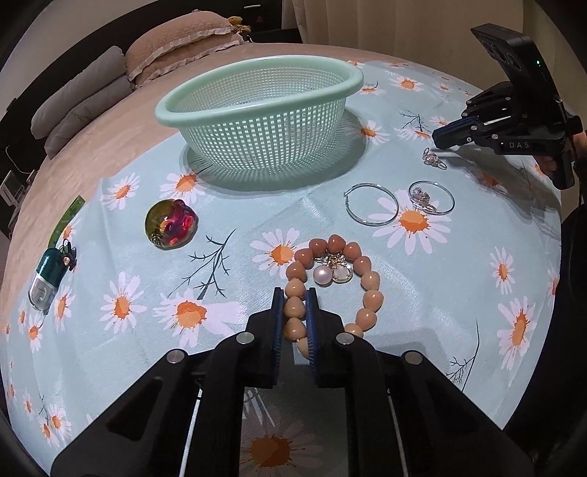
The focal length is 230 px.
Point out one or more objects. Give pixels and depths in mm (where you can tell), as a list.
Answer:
- bead bracelet (361, 262)
- green basket (256, 121): 136 mm
- daisy cloth (219, 205): 184 mm

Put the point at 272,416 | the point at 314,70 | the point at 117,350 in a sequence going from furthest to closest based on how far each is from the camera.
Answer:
1. the point at 314,70
2. the point at 117,350
3. the point at 272,416

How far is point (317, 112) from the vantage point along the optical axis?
0.147 metres

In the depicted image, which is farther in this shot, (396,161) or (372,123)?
(372,123)

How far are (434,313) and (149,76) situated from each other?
1.439m

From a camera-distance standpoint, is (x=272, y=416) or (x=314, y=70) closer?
(x=272, y=416)

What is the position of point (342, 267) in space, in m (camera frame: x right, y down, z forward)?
(0.031, 0.018, 0.140)

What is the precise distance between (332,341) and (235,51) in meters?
1.161

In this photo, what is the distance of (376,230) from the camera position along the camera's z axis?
0.156 m

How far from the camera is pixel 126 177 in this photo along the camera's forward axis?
0.736 ft

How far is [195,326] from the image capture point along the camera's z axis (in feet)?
0.415

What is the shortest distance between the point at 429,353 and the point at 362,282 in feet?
0.207

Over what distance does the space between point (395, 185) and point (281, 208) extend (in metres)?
0.102

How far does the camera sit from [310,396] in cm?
9.9

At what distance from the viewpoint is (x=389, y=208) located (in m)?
0.167

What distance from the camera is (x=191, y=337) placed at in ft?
0.402

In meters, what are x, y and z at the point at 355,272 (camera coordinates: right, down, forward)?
(0.039, 0.021, 0.139)

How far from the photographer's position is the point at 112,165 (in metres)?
0.257
